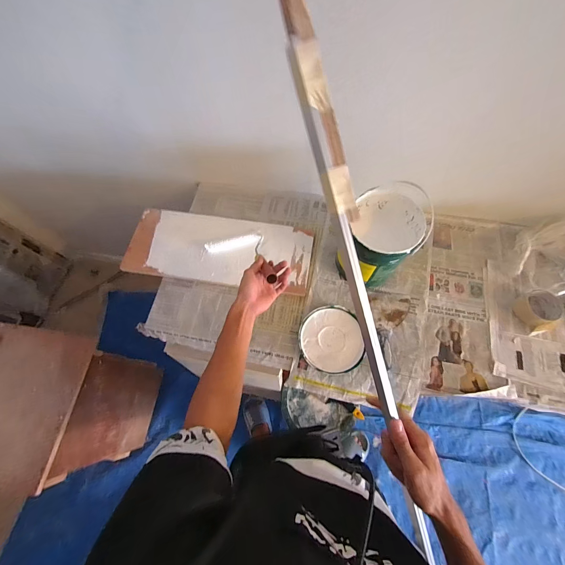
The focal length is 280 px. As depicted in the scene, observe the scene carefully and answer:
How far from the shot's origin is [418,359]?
0.696 meters

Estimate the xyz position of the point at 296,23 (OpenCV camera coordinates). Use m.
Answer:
(0.014, -0.269, 0.286)

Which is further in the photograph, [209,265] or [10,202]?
[10,202]

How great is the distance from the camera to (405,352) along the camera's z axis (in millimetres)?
701

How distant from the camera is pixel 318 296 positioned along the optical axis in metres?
0.767

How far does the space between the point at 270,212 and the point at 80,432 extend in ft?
3.292

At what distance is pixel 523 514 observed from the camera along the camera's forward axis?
1.249 m

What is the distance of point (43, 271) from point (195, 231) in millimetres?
1465

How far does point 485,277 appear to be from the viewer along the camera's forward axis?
0.781 m

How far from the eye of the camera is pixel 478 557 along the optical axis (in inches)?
12.75

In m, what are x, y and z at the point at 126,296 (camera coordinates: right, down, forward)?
(-0.909, 0.084, 1.604)

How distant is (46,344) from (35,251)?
994mm

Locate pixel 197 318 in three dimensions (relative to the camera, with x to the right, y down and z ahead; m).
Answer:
(-0.232, 0.098, 0.753)

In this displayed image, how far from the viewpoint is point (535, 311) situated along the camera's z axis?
73.6cm

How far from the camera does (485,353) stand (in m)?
0.701

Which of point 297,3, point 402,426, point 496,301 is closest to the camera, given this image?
point 297,3

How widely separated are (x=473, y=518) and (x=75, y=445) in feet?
5.536

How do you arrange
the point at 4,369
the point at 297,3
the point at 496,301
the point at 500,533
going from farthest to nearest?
the point at 500,533
the point at 4,369
the point at 496,301
the point at 297,3

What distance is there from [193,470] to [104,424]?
104.4cm

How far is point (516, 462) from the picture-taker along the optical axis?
1.324m

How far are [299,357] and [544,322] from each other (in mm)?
634

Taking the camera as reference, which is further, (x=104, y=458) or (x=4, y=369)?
(x=104, y=458)
